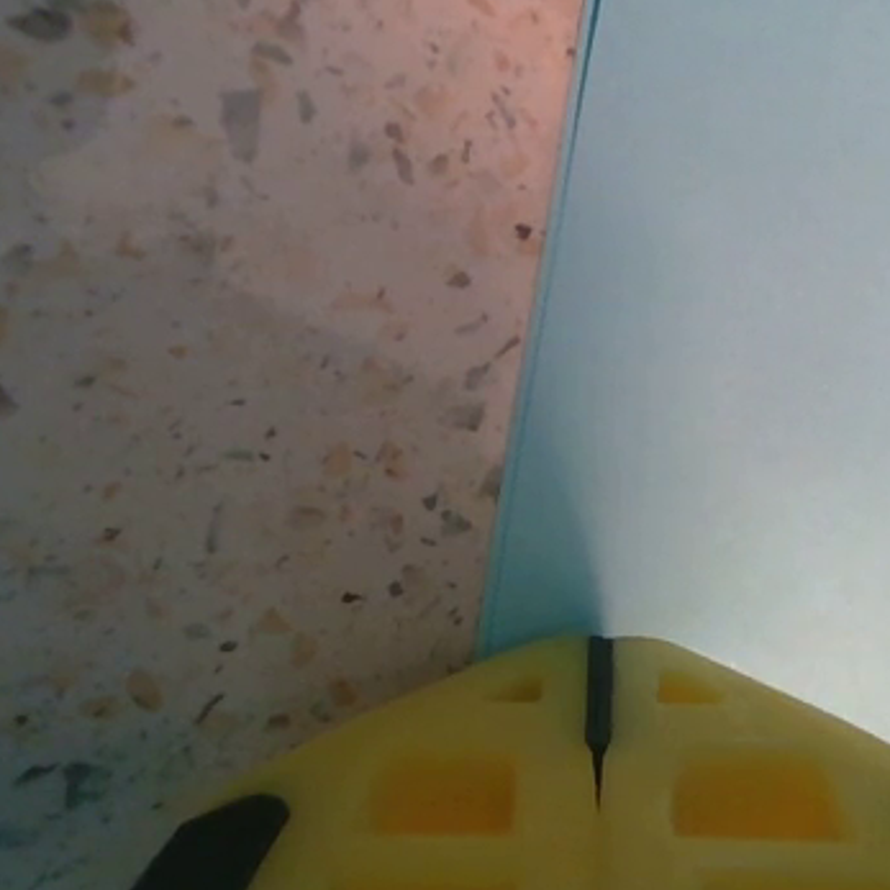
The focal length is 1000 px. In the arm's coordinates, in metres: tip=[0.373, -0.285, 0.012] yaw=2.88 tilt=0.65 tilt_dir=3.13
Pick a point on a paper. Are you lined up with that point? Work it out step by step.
Paper: pixel (870, 298)
Spot straight below the gripper: (587, 676)
Error right in the image ≈ 0.035 m
Error up in the image ≈ 0.031 m
Image right, in the arm's axes = (cos(yaw), sin(yaw)) = (cos(2.88), sin(2.88)) = (-0.966, 0.259)
Image up, in the arm's axes = (-sin(yaw), cos(yaw)) = (-0.259, -0.966)
Move = error right × image right + error up × image up = 0.035 × (-0.966, 0.259) + 0.031 × (-0.259, -0.966) = (-0.042, -0.021) m
Goal = tip + move = (0.373, -0.285) + (-0.042, -0.021) = (0.331, -0.306) m
Distance to move = √((-0.042)² + (-0.021)²) = 0.047 m
Lined up (within 0.02 m)? 0.047 ≥ 0.02, so no
